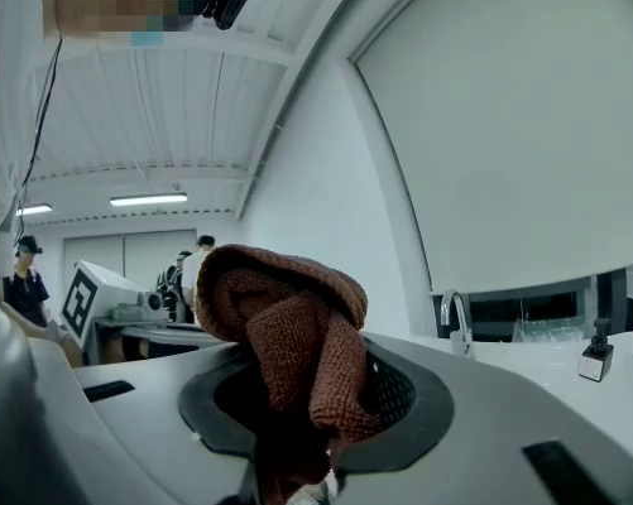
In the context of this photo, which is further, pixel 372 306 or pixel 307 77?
pixel 307 77

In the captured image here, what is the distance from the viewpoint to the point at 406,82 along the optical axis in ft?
2.43

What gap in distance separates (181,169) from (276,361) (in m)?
3.15

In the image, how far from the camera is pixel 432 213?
786mm

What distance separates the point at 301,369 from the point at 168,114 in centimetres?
245.6

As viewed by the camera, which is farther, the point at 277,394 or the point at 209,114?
the point at 209,114

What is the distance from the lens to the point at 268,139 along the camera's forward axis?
1.96 metres

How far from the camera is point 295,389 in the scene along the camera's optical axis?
69 millimetres

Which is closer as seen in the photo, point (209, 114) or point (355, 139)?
point (355, 139)

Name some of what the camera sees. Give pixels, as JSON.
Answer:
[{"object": "cloth", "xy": [289, 322]}]

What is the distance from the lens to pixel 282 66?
47.74 inches

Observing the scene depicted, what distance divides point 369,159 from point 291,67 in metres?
1.09

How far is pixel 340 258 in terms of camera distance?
1.17 meters

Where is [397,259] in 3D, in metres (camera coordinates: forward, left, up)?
(0.811, -0.356, -0.033)

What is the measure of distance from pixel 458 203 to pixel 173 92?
7.654 feet

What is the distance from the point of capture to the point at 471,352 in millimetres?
452

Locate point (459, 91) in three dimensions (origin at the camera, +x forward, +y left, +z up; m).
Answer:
(0.540, -0.616, 0.671)

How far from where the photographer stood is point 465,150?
601mm
